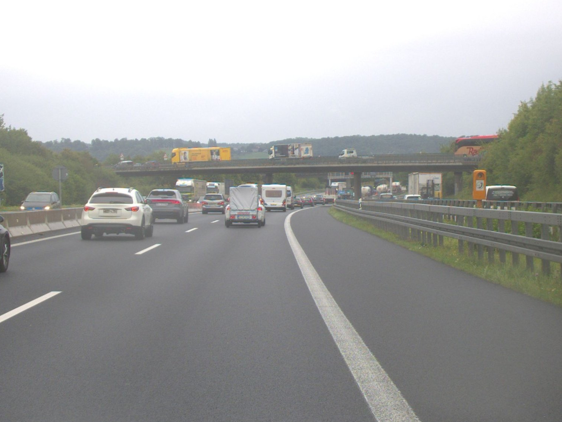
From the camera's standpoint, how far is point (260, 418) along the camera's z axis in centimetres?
864

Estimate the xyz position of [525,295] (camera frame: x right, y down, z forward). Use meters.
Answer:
(3.62, 1.24, 19.00)

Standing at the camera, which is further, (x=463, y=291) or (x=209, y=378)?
(x=463, y=291)

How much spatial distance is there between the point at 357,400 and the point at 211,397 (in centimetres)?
108

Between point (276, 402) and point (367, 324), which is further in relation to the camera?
point (367, 324)

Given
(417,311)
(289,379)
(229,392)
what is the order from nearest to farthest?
(229,392)
(289,379)
(417,311)

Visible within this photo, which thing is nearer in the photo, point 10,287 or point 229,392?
point 229,392

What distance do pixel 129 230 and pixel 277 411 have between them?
1203 inches

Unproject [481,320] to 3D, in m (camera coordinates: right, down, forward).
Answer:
(2.37, 1.29, 15.19)

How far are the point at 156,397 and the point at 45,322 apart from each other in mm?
5655

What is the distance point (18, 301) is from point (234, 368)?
23.6ft

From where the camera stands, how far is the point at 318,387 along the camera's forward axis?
10007 mm

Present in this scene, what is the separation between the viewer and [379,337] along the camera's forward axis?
1368 cm

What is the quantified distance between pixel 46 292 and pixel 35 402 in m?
9.92

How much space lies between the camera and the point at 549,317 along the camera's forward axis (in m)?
16.0

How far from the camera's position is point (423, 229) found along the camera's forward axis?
4246cm

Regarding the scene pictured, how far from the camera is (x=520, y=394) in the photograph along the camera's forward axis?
985 centimetres

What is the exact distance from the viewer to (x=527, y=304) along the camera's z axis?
17790 millimetres

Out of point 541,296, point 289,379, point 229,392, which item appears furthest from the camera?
point 541,296

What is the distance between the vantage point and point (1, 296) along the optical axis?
18.2m

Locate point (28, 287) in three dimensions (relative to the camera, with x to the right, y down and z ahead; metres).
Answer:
(-3.89, 1.17, 19.61)

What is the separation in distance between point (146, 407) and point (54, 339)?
442 centimetres

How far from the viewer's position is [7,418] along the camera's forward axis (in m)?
8.49
